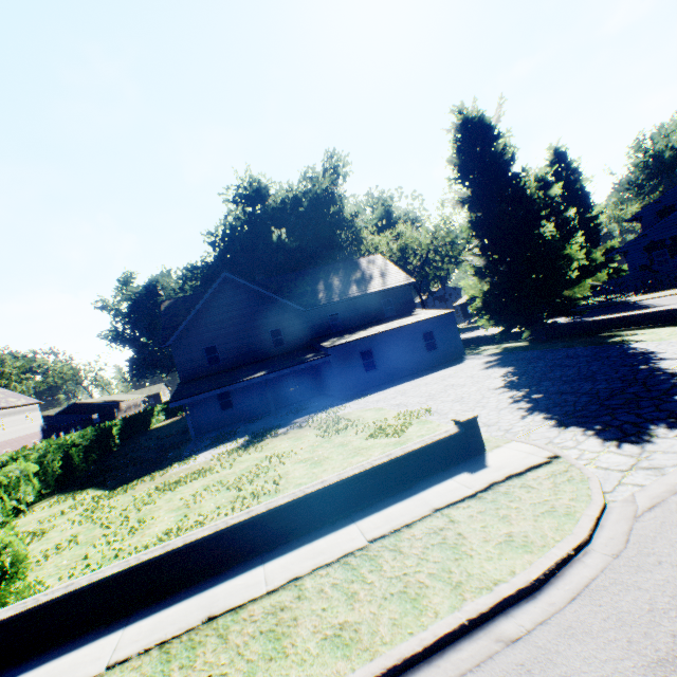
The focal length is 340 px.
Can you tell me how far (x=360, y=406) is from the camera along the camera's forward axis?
58.0ft

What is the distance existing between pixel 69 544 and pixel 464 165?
25.1 metres

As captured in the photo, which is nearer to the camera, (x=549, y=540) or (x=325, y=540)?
(x=549, y=540)

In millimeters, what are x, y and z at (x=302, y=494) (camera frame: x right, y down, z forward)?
(-732, 3131, 6793)

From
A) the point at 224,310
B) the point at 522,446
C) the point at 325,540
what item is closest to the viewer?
the point at 325,540

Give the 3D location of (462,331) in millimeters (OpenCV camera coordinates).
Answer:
(18577, -1028, 50594)

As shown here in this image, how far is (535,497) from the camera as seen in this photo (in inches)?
222

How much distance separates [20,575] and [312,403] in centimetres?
1738

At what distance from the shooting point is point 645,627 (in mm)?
3293

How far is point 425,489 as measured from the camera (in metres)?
6.97

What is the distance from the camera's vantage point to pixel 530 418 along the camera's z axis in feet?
30.9

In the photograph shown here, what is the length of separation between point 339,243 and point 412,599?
3990cm

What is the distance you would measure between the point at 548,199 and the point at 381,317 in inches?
908

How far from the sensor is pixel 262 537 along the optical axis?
257 inches

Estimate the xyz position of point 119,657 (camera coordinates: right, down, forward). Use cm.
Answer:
(-310, 450, 477)

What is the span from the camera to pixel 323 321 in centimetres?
2798

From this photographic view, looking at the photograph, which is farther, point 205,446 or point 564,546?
point 205,446

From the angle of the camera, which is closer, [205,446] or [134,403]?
[205,446]

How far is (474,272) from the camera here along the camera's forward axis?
64.9 metres

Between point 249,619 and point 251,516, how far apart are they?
6.08 feet

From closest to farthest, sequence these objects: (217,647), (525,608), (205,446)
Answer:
(525,608)
(217,647)
(205,446)

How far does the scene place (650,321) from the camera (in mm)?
16547

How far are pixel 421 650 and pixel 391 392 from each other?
15.4 m
